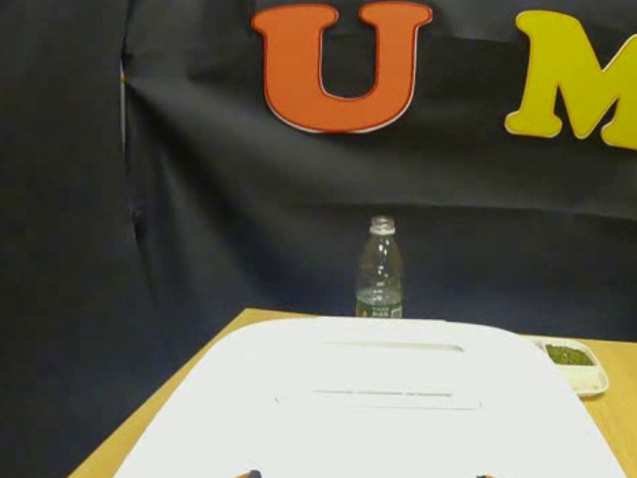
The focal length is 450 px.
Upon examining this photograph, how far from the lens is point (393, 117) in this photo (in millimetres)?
731

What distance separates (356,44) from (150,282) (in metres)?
0.67

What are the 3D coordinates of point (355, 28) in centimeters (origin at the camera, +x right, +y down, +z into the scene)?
(4.9, -43.6, 70.5)

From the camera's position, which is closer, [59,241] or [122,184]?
[59,241]

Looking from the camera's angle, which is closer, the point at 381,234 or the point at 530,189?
the point at 381,234

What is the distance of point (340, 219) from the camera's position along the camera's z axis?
30.96 inches

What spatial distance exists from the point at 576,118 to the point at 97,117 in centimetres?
86.3

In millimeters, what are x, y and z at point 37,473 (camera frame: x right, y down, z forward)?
(-579, 466, 607)

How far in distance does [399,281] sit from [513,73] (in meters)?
0.47

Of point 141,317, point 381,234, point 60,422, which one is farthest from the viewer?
point 141,317

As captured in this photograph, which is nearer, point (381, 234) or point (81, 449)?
point (381, 234)

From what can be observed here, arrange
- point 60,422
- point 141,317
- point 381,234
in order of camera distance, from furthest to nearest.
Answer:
point 141,317 > point 60,422 > point 381,234

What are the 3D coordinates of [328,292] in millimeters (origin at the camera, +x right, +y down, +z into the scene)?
(17, 114, 824)

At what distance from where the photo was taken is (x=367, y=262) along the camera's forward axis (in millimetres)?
554

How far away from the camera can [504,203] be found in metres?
0.73

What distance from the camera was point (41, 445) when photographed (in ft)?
2.07

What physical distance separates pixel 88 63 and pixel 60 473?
89.0 cm

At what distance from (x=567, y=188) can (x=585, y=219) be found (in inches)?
3.01

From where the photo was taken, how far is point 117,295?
0.82 metres

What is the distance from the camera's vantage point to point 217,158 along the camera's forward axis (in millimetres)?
798

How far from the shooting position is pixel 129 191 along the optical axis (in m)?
0.83

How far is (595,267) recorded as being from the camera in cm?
71.5

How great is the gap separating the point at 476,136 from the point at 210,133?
0.48m
